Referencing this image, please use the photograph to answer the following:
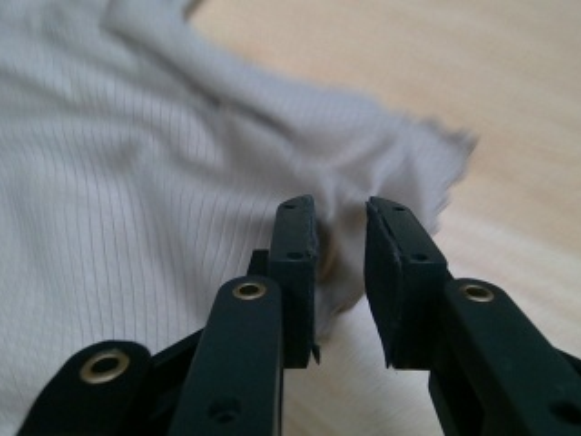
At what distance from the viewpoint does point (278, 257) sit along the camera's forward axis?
0.263ft

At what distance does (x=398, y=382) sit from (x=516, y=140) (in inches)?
4.27

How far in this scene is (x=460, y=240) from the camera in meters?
0.14

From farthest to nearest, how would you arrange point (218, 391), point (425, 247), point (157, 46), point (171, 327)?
point (157, 46), point (171, 327), point (425, 247), point (218, 391)

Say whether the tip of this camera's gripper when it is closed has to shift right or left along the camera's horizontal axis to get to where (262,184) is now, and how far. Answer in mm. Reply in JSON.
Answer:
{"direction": "left", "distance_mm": 24}

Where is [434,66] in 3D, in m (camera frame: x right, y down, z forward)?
(0.065, -0.068, 0.174)

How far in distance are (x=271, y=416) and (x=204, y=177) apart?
0.11m

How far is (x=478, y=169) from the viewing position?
14.9cm

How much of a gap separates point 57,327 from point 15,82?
0.12 m

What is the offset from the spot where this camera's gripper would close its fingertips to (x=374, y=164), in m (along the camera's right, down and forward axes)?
(0.017, -0.028, 0.030)

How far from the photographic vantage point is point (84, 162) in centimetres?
14.5

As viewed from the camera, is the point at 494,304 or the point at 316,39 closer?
the point at 494,304

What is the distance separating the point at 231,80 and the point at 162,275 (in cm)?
8.6

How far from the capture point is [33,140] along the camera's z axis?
15.0 cm

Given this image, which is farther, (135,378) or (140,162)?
(140,162)

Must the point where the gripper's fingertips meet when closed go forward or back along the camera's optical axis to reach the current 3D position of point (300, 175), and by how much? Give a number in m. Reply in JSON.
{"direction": "forward", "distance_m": 0.026}

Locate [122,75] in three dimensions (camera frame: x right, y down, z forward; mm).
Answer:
(-72, -61, 171)

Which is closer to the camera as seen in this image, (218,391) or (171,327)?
(218,391)

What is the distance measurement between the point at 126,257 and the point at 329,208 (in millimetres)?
66

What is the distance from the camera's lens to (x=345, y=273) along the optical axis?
0.12 metres

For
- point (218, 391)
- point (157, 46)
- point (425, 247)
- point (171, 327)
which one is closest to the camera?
point (218, 391)

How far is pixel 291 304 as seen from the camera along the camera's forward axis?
79 millimetres

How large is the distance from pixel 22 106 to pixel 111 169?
5.4cm

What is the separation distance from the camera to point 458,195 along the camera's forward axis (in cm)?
14.0

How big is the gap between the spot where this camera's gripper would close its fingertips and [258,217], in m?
0.03

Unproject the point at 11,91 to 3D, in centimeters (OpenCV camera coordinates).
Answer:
(-11.4, -5.2, 16.5)

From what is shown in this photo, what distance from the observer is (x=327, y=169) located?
0.457 feet
